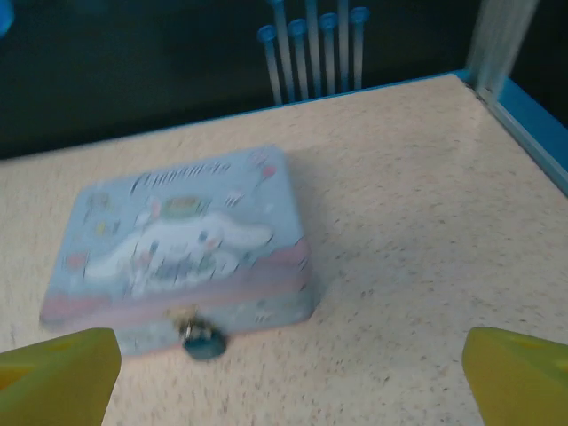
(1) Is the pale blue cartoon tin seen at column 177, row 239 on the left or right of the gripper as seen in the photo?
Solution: left
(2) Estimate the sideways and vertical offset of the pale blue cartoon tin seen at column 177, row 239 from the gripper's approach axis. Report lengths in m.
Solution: left 0.076 metres, down 0.048 metres
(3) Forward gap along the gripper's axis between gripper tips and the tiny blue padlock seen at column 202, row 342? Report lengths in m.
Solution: 0.107 metres
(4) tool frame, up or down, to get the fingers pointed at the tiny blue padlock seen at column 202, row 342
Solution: down
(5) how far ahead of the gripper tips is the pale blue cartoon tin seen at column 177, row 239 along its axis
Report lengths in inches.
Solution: 5.5 inches
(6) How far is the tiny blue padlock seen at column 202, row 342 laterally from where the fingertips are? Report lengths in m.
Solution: left 0.059 metres
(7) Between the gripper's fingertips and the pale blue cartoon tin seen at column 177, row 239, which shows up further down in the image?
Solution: the gripper's fingertips
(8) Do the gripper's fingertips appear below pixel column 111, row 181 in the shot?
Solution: yes
